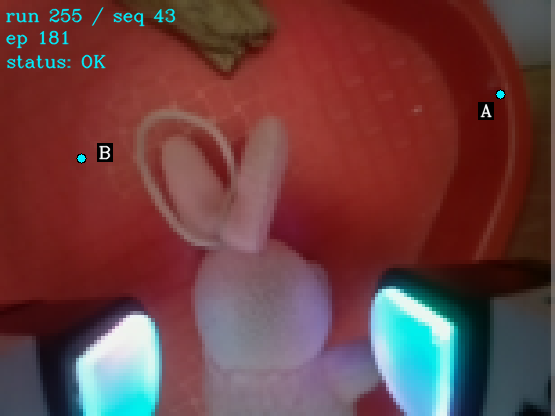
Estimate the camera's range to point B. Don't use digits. eight centimetres
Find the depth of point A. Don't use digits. eight centimetres
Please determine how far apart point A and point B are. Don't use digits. thirteen centimetres
